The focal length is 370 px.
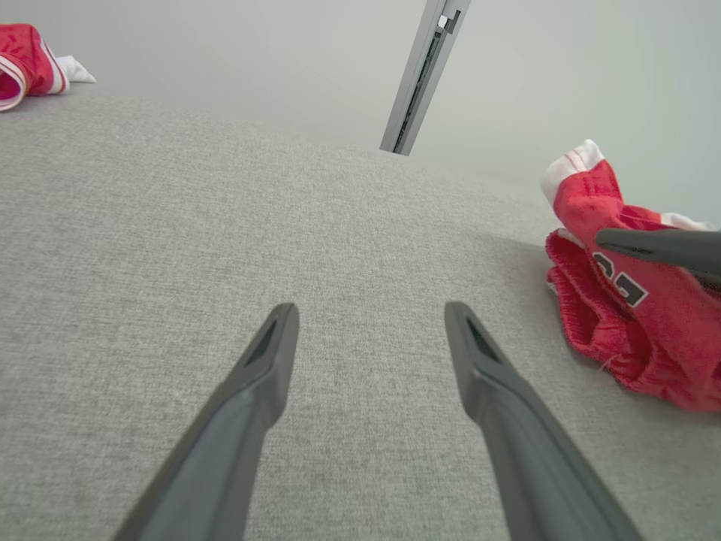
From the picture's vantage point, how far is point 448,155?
2.513 feet

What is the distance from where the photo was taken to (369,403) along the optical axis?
0.525 ft

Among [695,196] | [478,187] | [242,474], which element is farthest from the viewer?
[695,196]

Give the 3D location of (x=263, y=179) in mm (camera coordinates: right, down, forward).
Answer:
(-70, -65, 268)

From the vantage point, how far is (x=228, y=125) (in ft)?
1.100

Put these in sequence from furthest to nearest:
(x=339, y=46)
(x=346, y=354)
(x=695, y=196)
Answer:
(x=695, y=196) → (x=339, y=46) → (x=346, y=354)

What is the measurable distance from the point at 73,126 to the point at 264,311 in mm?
213

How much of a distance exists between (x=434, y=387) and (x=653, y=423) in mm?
134

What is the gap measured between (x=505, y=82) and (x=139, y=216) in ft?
2.248

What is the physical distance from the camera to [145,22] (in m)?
0.561

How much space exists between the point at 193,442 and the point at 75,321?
11.9cm

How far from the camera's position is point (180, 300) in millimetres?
171

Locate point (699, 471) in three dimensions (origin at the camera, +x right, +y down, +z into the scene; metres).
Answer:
(0.180, 0.108, 0.184)

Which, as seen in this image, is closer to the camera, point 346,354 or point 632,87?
point 346,354

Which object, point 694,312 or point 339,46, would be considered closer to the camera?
point 694,312

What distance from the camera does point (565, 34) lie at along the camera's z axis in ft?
2.019

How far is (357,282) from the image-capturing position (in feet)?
0.690

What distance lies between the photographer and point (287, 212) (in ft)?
0.796

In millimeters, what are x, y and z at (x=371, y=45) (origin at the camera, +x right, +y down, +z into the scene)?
(17, -378, 611)

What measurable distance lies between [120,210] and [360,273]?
13.4 centimetres

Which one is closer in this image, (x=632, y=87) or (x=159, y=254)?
(x=159, y=254)

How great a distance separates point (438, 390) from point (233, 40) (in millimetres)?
640

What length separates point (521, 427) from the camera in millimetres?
65
